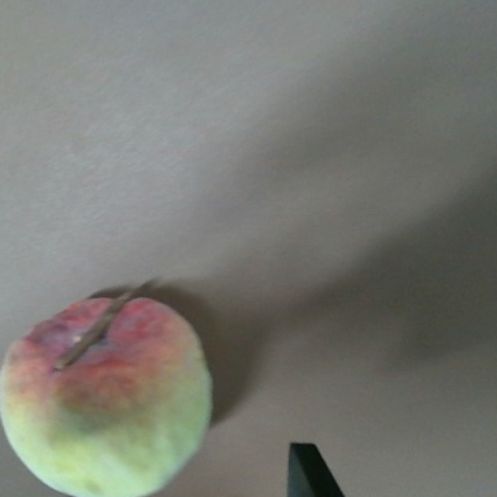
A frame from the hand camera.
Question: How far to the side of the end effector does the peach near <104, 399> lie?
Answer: left by 1.2 cm

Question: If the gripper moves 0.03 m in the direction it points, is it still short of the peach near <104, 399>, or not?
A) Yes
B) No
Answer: B) No

